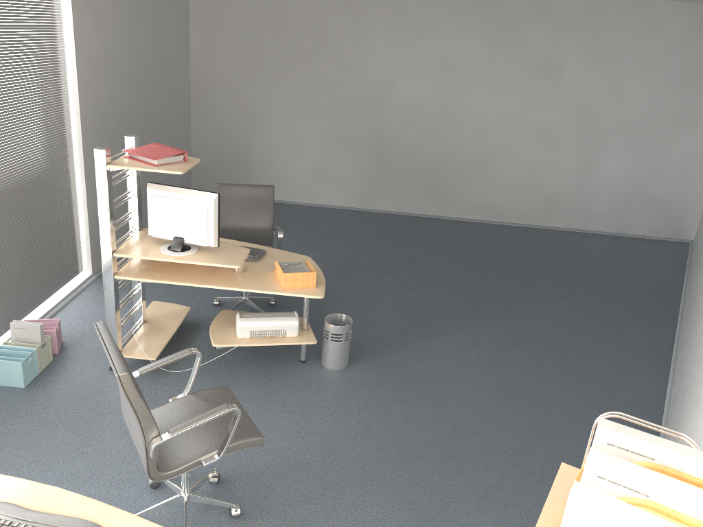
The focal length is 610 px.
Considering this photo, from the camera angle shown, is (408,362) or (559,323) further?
(559,323)

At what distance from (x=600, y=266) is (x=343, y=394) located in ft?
14.0

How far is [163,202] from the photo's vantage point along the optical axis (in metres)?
4.03

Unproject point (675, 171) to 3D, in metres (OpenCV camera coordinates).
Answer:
(4.31, -1.23, 8.08)

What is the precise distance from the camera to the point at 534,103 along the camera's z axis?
786 cm

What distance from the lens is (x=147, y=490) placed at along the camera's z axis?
325 centimetres

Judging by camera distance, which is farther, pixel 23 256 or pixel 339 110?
pixel 339 110

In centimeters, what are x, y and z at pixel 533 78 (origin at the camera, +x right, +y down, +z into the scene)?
(232, -236, 775)

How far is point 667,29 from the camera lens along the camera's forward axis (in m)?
7.47

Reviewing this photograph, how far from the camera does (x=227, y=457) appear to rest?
355 centimetres

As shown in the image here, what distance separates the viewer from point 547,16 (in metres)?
7.49

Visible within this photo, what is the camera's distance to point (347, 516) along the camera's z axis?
320cm

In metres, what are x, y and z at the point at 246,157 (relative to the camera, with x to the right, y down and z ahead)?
(-1.43, -1.45, 8.32)

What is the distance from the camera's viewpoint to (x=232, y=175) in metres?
8.42

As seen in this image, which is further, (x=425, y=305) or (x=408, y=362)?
(x=425, y=305)

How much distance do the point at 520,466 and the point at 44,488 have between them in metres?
2.63

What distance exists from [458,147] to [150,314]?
4891 mm

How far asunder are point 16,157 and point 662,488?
457 cm

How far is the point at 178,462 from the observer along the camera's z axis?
2750 mm

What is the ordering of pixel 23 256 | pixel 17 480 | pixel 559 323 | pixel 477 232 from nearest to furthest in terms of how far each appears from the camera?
1. pixel 17 480
2. pixel 23 256
3. pixel 559 323
4. pixel 477 232

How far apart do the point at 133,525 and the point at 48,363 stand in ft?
8.49

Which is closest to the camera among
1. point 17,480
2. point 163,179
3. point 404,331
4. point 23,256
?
point 17,480

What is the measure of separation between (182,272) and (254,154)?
4.42 metres
